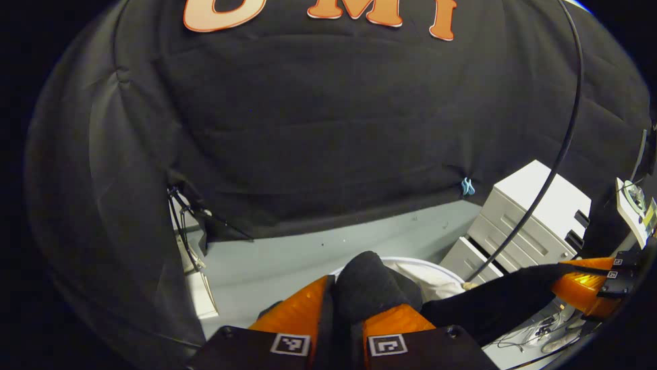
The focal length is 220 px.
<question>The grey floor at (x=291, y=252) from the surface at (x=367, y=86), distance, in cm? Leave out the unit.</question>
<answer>78.8</answer>
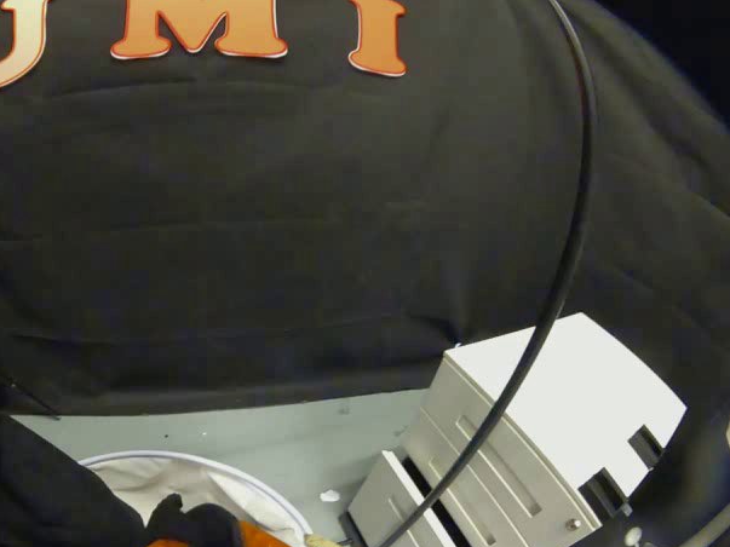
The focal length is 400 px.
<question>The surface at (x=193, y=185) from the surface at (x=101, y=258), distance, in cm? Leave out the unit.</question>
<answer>26.9</answer>
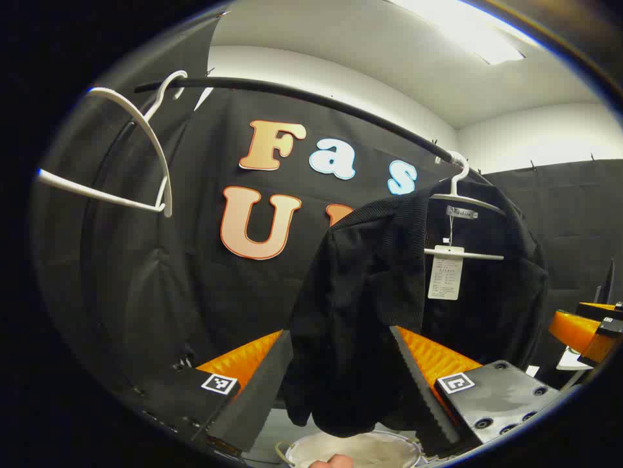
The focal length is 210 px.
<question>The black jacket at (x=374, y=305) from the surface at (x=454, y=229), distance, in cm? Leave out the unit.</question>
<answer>18.3</answer>
